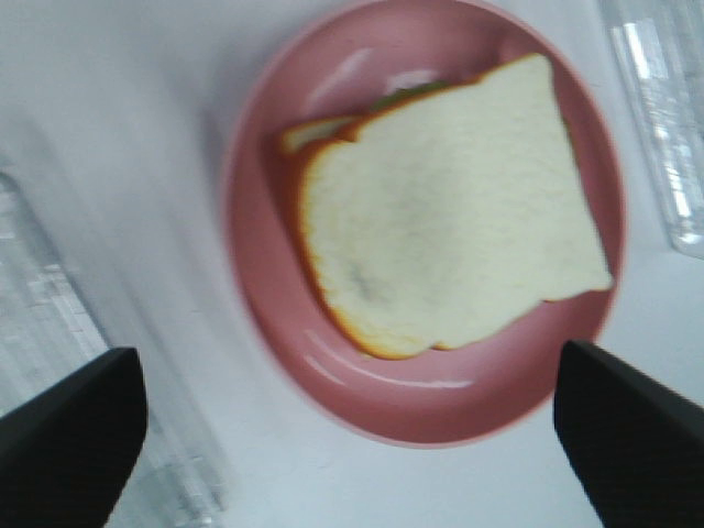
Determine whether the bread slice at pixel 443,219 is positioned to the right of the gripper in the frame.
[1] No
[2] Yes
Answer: 2
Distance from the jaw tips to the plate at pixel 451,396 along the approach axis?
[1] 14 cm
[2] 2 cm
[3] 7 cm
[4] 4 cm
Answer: 1
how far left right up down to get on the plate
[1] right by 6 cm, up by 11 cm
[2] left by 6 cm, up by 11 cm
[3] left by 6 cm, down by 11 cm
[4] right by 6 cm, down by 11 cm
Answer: 4
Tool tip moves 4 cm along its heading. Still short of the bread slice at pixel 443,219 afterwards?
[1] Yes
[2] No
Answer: 1
